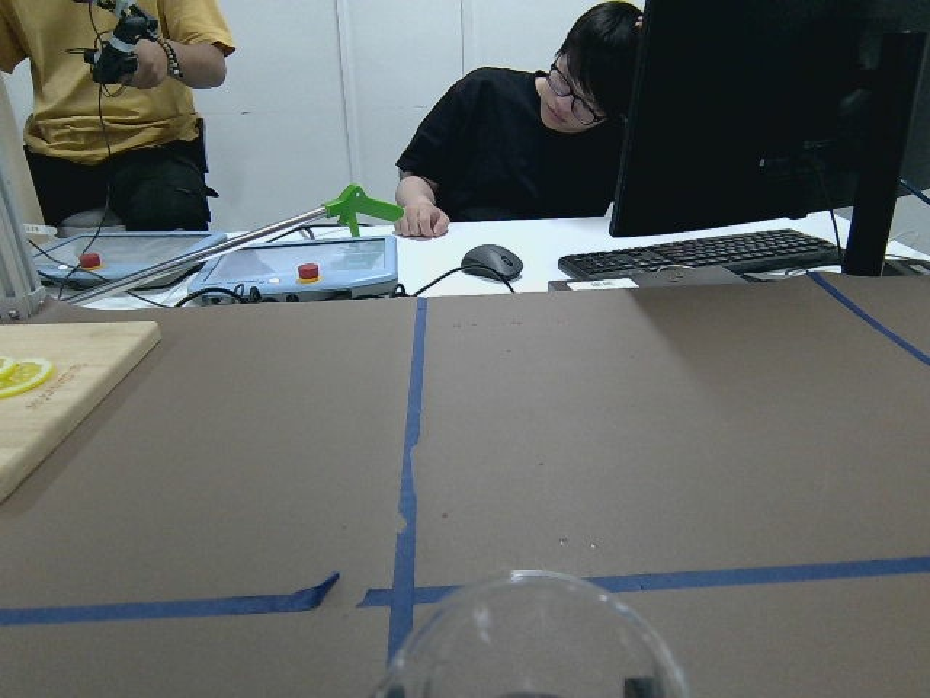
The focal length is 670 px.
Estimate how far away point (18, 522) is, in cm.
37.7
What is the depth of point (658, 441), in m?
0.435
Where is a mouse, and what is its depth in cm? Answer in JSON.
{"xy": [499, 258], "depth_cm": 103.5}
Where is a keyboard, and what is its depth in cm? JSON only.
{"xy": [766, 250], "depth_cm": 106.0}
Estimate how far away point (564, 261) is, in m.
1.056
